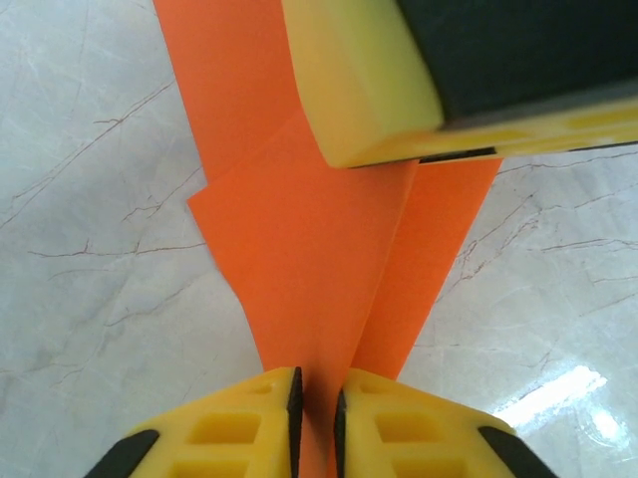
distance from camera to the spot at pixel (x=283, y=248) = 11 cm.
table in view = Yes.
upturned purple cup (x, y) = No upturned purple cup in view.
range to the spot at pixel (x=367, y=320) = 10 cm.
